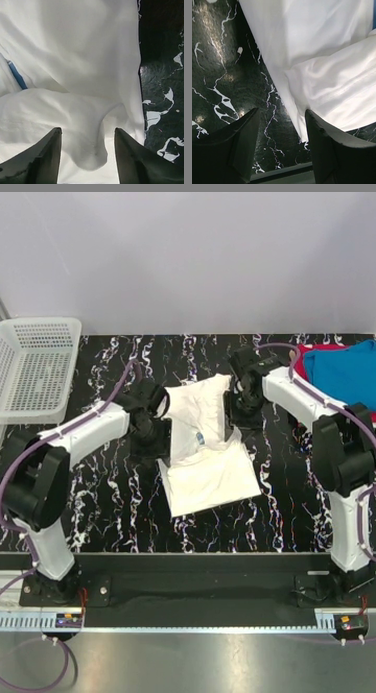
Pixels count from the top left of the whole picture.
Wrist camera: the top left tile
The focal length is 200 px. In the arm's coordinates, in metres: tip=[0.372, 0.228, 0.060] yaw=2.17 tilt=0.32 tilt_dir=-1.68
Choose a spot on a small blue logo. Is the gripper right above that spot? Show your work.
Small blue logo: at (17, 75)
Spot straight below the gripper: (87, 131)
Offset right in the image ≈ -0.077 m
Offset up in the image ≈ 0.015 m
Image right, in the arm's axes = (cos(yaw), sin(yaw)) = (cos(2.17), sin(2.17)) = (-0.564, 0.826)
Image up, in the arm's axes = (-sin(yaw), cos(yaw)) = (-0.826, -0.564)
Move = offset right × image right + offset up × image up = -0.077 × (-0.564, 0.826) + 0.015 × (-0.826, -0.564) = (0.031, -0.072) m
Goal = tip + move = (0.372, 0.228) + (0.031, -0.072) = (0.403, 0.156) m
Distance to move = √(0.031² + (-0.072)²) = 0.078 m
Lined up (within 0.02 m)? 0.078 ≥ 0.02, so no
